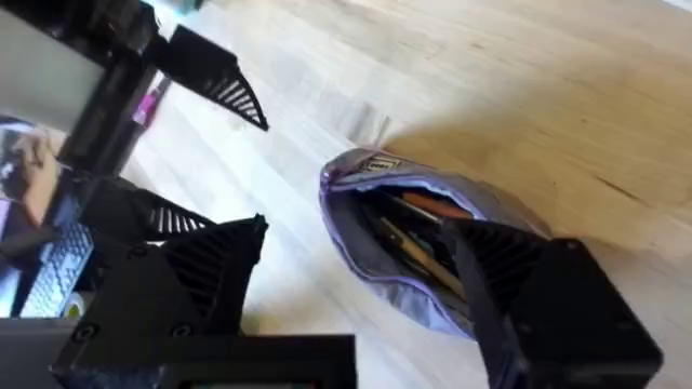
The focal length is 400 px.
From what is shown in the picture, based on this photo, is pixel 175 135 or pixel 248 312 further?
pixel 175 135

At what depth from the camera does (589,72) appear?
321 mm

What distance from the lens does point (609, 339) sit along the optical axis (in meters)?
0.104

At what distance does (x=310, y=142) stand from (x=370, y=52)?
0.418ft

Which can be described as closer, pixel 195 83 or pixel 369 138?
pixel 195 83

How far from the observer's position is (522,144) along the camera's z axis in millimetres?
343

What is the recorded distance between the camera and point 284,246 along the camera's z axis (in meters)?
0.495

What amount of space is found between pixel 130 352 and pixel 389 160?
0.892ft

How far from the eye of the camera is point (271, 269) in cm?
50.4

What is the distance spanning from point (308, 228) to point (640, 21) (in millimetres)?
369

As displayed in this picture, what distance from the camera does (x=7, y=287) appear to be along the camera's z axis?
3.213 feet

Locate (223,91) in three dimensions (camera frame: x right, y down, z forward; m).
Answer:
(-0.109, -0.084, 0.338)

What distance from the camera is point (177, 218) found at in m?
0.347

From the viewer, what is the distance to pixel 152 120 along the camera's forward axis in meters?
0.727

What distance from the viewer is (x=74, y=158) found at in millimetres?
288

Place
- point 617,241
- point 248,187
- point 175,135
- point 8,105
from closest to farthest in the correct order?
point 8,105
point 617,241
point 248,187
point 175,135

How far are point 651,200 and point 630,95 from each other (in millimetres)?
82

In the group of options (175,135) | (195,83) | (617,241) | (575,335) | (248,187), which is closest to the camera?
(575,335)

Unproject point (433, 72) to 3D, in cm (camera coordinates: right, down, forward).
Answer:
(8.4, -11.9, 40.5)

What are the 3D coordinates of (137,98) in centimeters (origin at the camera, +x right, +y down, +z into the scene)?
(-16.6, -7.1, 30.9)

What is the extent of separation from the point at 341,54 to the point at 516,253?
1.279 feet

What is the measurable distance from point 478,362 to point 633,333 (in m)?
0.263
